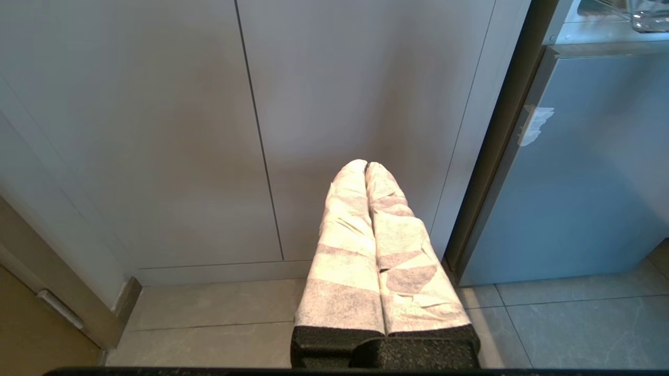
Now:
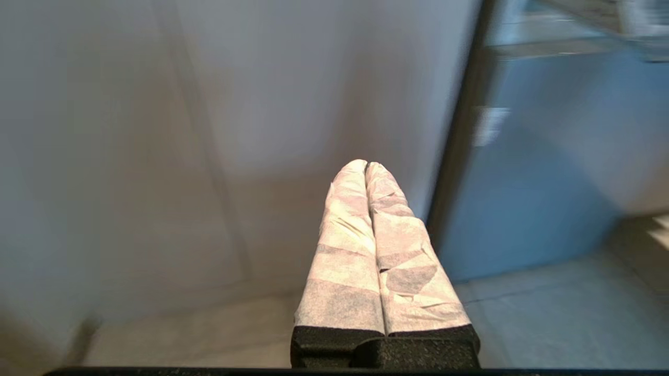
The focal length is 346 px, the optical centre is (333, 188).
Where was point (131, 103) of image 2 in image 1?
[191, 82]
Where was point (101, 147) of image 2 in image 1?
[161, 121]
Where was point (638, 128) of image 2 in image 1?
out of view
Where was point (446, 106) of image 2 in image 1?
[490, 104]
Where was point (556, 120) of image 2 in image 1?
[605, 125]
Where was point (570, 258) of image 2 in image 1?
[609, 273]
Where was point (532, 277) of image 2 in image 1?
[565, 287]
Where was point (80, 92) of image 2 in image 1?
[149, 69]
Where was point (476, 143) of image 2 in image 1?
[518, 143]
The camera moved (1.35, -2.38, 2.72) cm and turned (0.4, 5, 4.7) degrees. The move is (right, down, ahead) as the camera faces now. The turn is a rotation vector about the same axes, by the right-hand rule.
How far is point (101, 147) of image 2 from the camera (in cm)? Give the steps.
Same point in image 1: (161, 121)
Lens distortion: small
Without the rotation = (161, 121) rotated by (-0.4, -5, -4.7) degrees = (117, 136)
Disparity in x = 117 - 101 = 16 px
Pixels from centre = 117 - 333 = -216 px
Depth = (focal length * move right - pixels from centre * move ahead) / disparity = (346 * 1.35 - (-216) * 2.72) / 16 = (467.1 - (-587.52)) / 16 = 1054.62 / 16 = 65.9 cm
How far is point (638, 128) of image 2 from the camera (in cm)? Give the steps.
Same point in image 1: out of view, so can't triangulate
Estimated depth ≈ 81.1 cm
